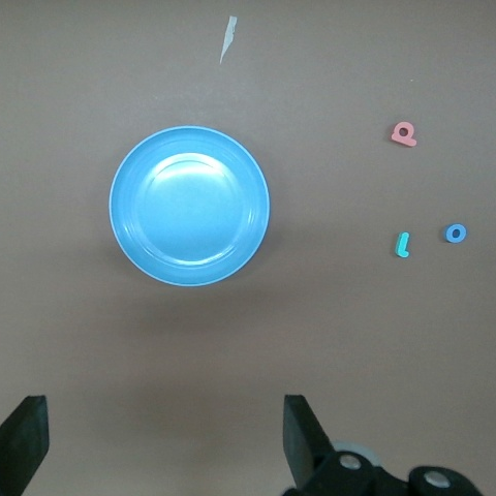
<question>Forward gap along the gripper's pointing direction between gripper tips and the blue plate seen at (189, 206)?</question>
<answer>Still 35.7 centimetres.</answer>
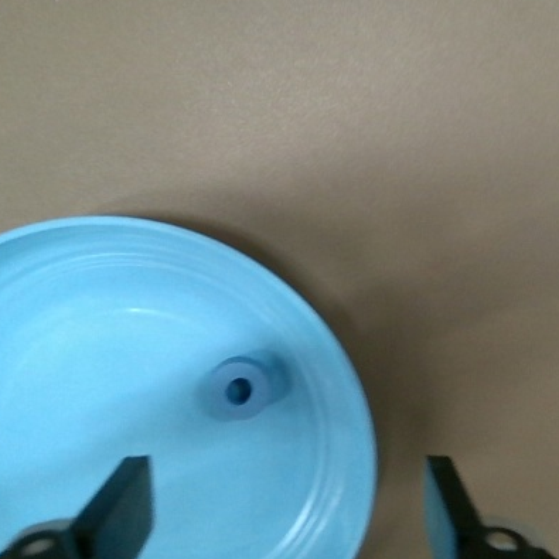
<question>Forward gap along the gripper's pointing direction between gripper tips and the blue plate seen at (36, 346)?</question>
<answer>Still 5.9 centimetres.</answer>
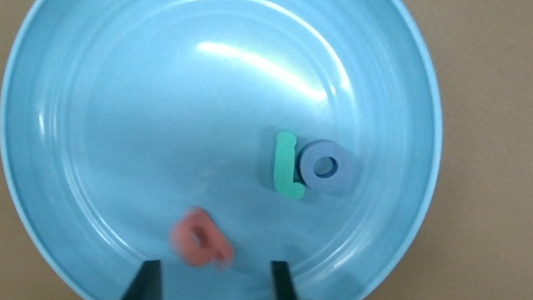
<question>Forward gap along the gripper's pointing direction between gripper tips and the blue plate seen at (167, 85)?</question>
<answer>Still 2.9 centimetres.</answer>
